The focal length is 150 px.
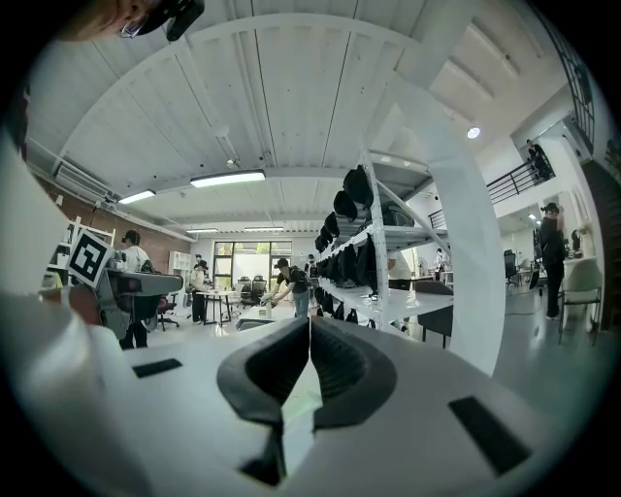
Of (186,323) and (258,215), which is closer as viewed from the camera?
(186,323)

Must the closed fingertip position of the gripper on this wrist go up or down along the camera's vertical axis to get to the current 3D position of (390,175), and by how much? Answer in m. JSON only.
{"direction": "up", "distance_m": 0.533}

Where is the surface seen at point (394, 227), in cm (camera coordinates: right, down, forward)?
(41.8, -9.1, 67.4)

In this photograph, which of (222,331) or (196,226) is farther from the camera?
(196,226)

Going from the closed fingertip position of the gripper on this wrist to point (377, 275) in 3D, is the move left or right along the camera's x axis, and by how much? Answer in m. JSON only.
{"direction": "right", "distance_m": 0.310}

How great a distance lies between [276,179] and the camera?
2152 mm

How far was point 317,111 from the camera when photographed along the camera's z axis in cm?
124.2

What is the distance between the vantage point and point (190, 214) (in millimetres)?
3457

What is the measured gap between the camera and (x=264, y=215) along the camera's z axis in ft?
12.635

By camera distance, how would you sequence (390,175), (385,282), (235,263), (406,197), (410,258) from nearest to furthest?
(385,282) → (390,175) → (406,197) → (235,263) → (410,258)

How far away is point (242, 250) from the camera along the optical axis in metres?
4.537

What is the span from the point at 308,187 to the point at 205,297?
3374 millimetres

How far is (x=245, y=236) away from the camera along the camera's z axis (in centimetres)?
460.4

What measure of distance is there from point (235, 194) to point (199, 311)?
278.8 cm

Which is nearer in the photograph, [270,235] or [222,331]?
[222,331]

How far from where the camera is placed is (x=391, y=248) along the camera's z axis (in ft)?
4.329

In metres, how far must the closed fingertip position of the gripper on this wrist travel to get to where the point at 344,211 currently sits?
0.930

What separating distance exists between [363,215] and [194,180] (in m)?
2.263

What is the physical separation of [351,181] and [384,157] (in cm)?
31.7

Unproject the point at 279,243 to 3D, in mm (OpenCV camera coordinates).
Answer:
(-1012, -85, 4697)

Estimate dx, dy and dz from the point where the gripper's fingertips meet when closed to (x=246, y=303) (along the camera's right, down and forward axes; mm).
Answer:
(-1749, 1527, 3569)

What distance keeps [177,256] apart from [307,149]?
5.204 m

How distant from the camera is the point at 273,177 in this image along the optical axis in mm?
2091

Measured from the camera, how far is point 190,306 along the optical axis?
2.861 metres

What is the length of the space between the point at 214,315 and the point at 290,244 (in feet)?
9.956

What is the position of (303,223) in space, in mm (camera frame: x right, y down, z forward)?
(-241, -680, 4468)

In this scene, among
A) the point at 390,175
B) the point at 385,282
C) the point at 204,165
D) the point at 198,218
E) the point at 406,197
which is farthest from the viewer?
the point at 198,218
